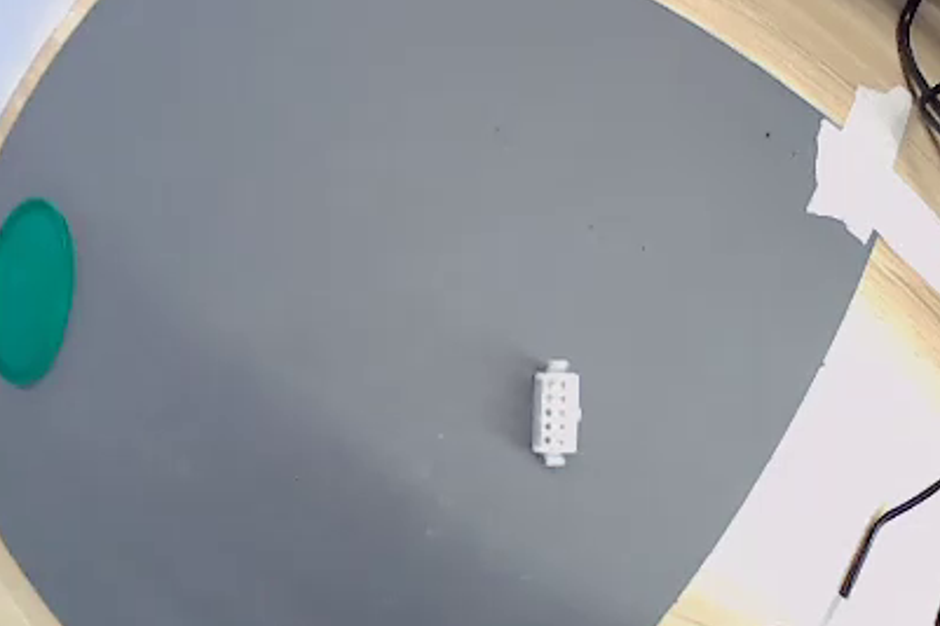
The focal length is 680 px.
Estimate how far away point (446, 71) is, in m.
0.226
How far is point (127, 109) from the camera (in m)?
0.220
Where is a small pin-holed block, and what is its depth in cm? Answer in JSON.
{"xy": [556, 411], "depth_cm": 18.8}
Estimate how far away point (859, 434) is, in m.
0.211
